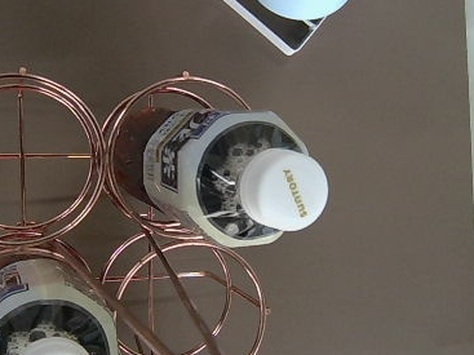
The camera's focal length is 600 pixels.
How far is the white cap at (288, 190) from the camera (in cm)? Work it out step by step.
Real size ≈ 3.5 cm
Edge pixels: (242, 175), (325, 203)
Apparent size = √((325 - 242)² + (203 - 175)²) = 88 px
Distance = focal length × real size / apparent size = 600 × 3.5 / 88 = 23.9 cm
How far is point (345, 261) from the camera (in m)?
0.469
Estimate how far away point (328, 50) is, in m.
0.470
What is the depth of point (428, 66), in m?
0.482
